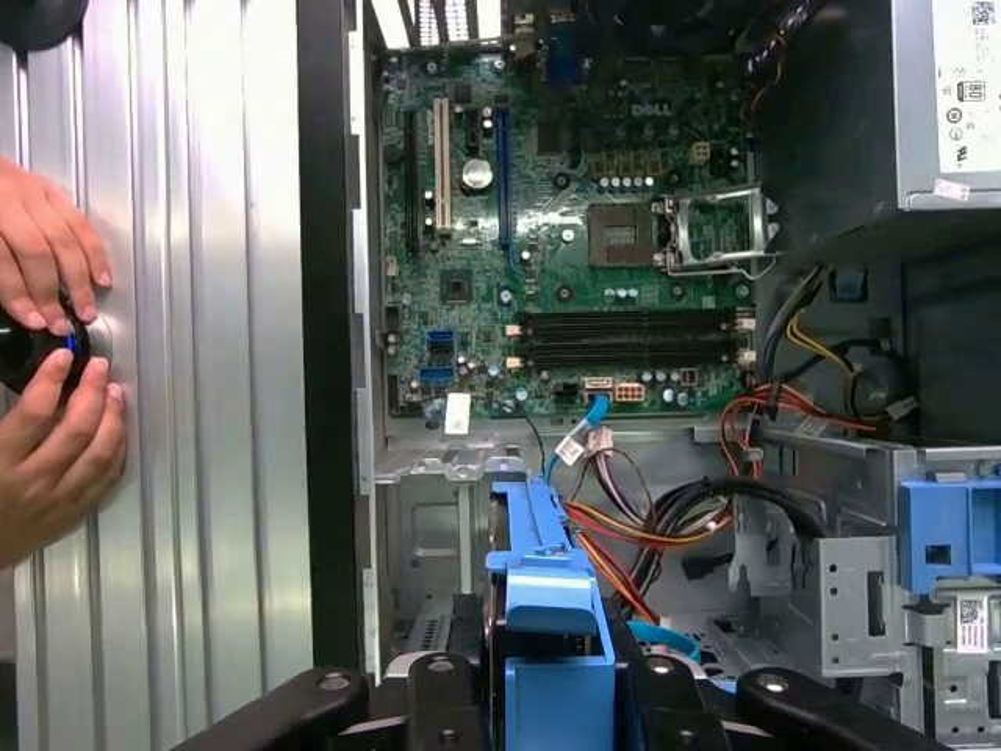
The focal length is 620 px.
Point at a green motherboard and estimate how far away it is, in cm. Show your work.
Location: (534, 301)
Edge pixels: (567, 86), (567, 412)
Size in pixels = 412 - 86 = 326 px
Physical size: about 21.7 cm
Distance = focal length * physical size / size in pixels = 620 * 21.7 / 326 = 41.3 cm
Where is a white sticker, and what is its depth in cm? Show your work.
Location: (972, 609)
Edge pixels: (972, 598), (972, 653)
Size in pixels = 653 - 598 = 55 px
Physical size: about 2.4 cm
Distance = focal length * physical size / size in pixels = 620 * 2.4 / 55 = 27.1 cm
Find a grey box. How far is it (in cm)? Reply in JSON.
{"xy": [850, 121], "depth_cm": 30.3}
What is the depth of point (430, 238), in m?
0.409
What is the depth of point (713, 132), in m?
0.409
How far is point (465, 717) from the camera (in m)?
0.091
